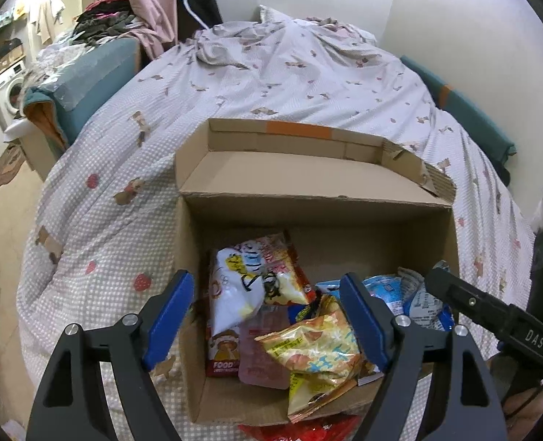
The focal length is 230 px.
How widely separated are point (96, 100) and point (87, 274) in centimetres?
32.3

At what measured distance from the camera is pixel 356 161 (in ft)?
1.111

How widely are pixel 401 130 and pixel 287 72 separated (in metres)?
0.446

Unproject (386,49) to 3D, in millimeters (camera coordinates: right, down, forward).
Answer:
(849, -1231, 1116)

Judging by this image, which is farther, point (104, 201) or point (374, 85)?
point (374, 85)

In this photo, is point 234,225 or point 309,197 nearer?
point 309,197

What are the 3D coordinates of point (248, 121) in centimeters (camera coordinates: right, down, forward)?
(-3.3, -14.0, 29.6)

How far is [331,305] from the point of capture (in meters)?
0.190

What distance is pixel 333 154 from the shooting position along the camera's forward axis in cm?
33.2

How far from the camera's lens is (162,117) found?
391 mm

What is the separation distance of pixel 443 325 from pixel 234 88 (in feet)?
2.082

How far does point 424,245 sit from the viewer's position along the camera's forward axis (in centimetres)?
23.8

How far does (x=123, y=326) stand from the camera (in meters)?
0.064

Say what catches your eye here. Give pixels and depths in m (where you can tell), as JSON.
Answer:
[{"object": "teal cushion", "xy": [93, 72]}, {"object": "yellow pack", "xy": [315, 350], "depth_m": 0.150}, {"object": "open cardboard box", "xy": [308, 185], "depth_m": 0.188}, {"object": "red snack pack", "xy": [301, 435]}, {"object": "checked quilt", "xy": [118, 171], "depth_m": 0.295}]

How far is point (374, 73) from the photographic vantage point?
0.808 metres

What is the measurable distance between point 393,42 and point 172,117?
1631 mm

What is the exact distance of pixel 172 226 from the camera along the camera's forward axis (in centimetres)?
28.5
